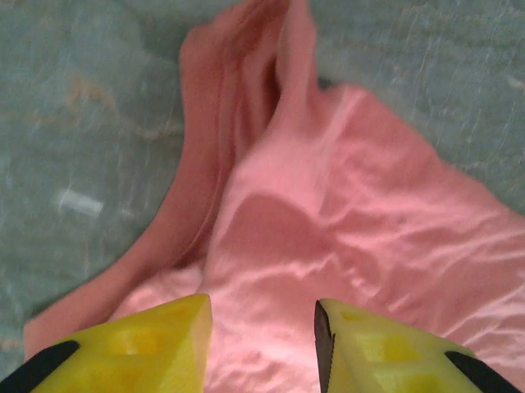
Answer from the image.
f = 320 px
**Question:** The pink cloth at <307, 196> left of the gripper? True or false?
**Answer:** false

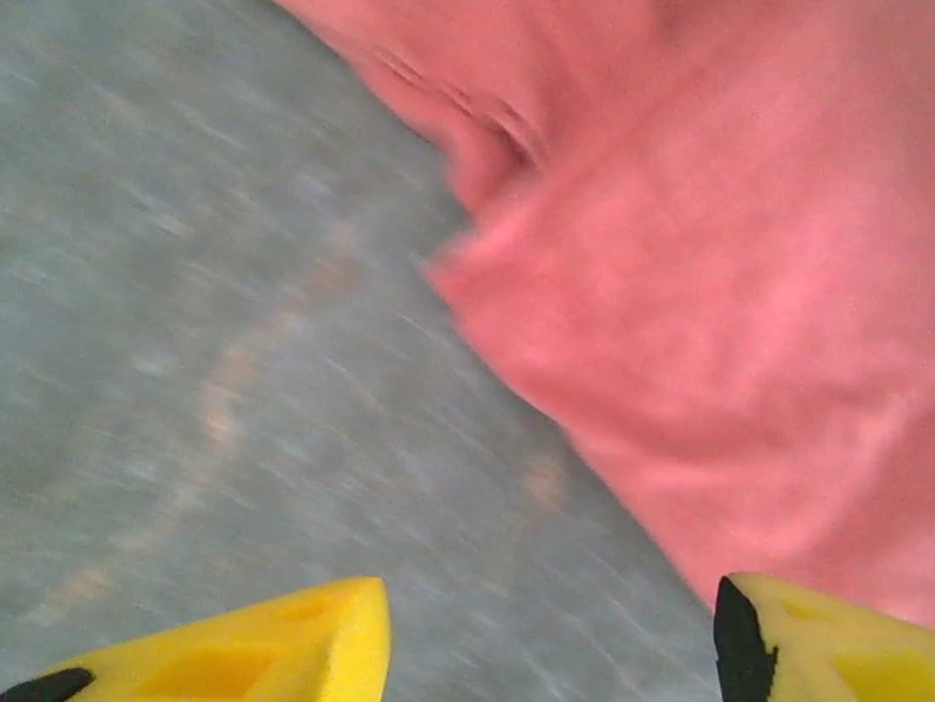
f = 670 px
**Question:** The salmon-pink cloth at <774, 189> left of the gripper? True or false?
**Answer:** false

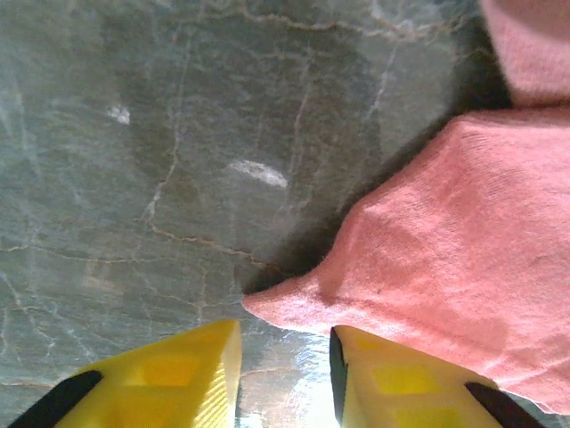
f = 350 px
**Question:** The pink cloth at <448, 263> left of the gripper? True or false?
**Answer:** false

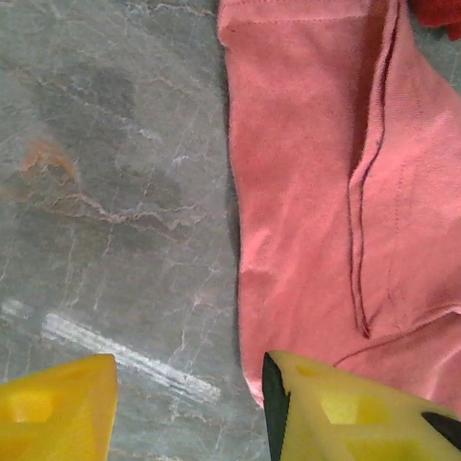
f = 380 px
**Question:** The pink cloth at <365, 163> left of the gripper? True or false?
**Answer:** false

